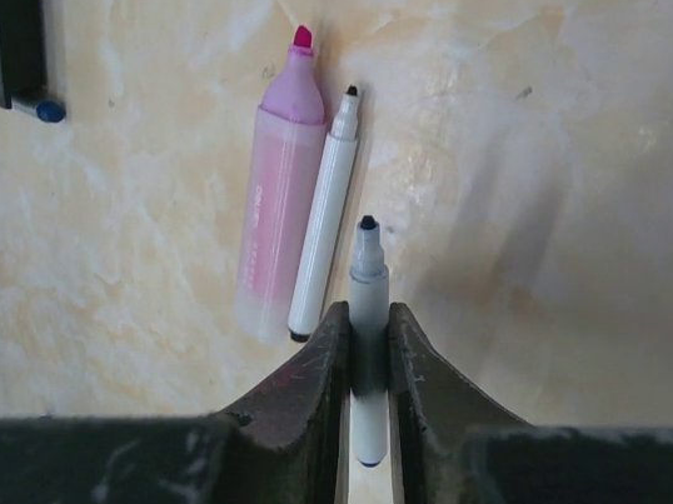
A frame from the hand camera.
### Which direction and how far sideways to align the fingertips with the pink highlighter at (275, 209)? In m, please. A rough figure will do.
left by 0.03 metres

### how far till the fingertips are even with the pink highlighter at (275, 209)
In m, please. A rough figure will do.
~0.03 metres

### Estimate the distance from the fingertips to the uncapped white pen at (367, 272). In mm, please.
~30 millimetres

